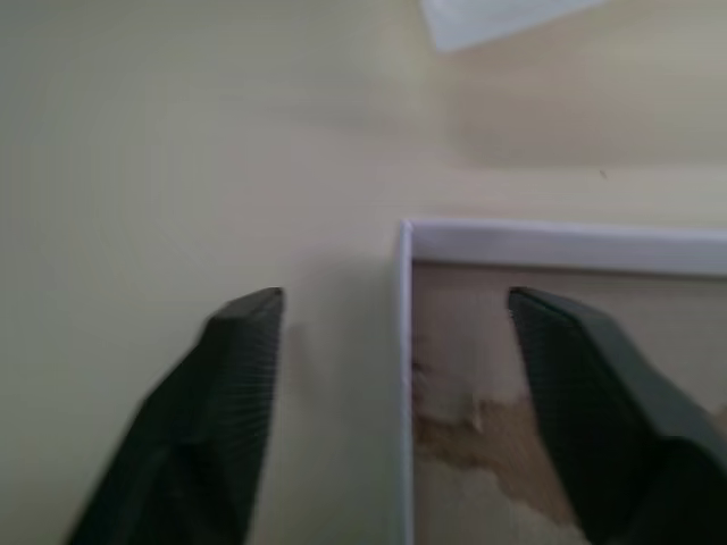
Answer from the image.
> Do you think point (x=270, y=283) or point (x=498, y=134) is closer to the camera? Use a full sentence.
Of the two, point (x=270, y=283) and point (x=498, y=134), the one nearest the camera is point (x=270, y=283).
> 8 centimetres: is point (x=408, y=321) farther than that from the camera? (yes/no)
yes
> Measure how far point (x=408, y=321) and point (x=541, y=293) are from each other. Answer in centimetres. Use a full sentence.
Measured in 3D, the distance from point (x=408, y=321) to point (x=541, y=293) is 2.9 centimetres.
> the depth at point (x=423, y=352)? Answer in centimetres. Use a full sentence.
From the lens, point (x=423, y=352) is about 11.6 centimetres away.
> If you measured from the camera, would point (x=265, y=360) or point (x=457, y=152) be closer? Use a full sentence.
Of point (x=265, y=360) and point (x=457, y=152), the camera is closer to point (x=265, y=360).
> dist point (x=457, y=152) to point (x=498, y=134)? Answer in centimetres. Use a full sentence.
The distance from point (x=457, y=152) to point (x=498, y=134) is 1.6 centimetres.
